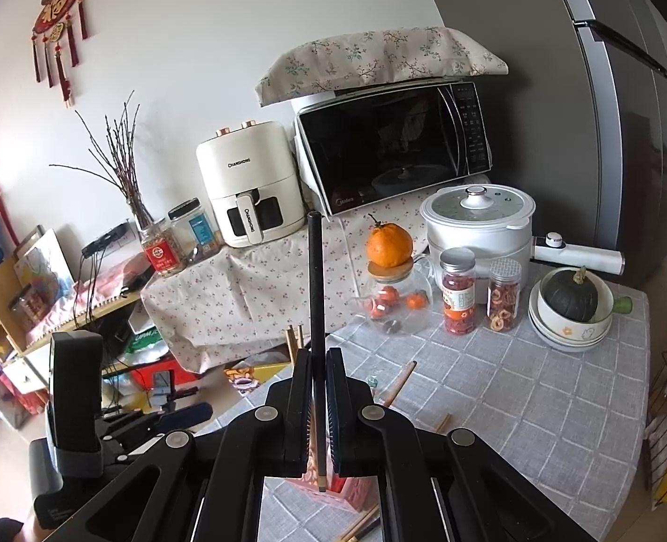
The 3D distance between the black chopstick at column 316, row 282 and the holder at column 356, row 493 comes to 0.27 m.
Going straight from the spot at pixel column 204, row 72 to the spot at pixel column 344, row 457 covers 1.00 m.
The depth of the spot at pixel column 331, row 150 exceeds that of the spot at pixel column 400, row 364 by 0.12 m.
The photo places the spot at pixel column 530, row 206 at a depth of 0.43 m.
